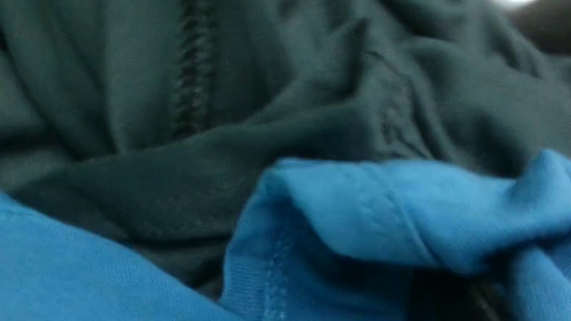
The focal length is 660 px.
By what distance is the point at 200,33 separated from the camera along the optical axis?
160 mm

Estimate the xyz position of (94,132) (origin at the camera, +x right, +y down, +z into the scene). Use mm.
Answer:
(-49, -7, 166)

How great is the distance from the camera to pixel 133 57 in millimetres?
158

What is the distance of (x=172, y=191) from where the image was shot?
0.491ft

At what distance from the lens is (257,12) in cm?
16.0

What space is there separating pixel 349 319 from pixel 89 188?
0.067m

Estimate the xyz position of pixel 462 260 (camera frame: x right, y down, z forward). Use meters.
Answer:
(0.025, 0.014, 0.094)

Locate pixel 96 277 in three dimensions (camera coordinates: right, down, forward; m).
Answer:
(-0.042, 0.026, 0.143)

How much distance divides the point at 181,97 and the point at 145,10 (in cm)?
2.4

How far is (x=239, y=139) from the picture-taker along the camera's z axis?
146 millimetres

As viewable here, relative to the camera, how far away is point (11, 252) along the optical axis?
0.145 meters

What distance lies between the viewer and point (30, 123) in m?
0.170

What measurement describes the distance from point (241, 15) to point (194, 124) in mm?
29

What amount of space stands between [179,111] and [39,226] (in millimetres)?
42

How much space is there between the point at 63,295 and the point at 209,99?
0.187 feet

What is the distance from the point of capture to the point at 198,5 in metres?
0.160

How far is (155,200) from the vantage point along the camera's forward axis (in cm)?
15.0

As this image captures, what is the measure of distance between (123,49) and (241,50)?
0.029 metres
